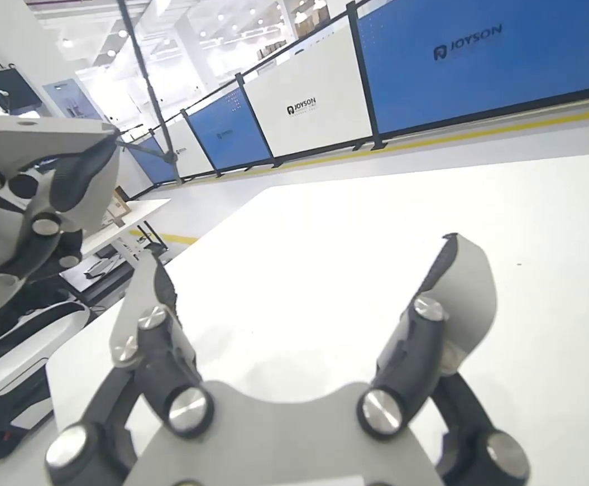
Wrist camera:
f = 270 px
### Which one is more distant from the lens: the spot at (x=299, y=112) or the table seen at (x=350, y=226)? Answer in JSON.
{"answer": "spot at (x=299, y=112)"}

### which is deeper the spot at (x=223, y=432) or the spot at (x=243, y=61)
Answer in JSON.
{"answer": "spot at (x=243, y=61)"}

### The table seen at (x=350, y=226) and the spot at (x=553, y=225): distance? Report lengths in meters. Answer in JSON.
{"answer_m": 0.22}

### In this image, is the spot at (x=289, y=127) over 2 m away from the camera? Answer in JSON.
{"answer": true}

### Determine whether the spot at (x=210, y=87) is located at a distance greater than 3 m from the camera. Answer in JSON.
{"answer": true}

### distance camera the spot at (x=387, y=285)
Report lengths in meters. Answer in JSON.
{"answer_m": 0.28}

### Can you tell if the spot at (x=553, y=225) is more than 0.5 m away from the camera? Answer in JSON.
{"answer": false}

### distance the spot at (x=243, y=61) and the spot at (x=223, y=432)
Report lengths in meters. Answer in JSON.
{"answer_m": 6.48}

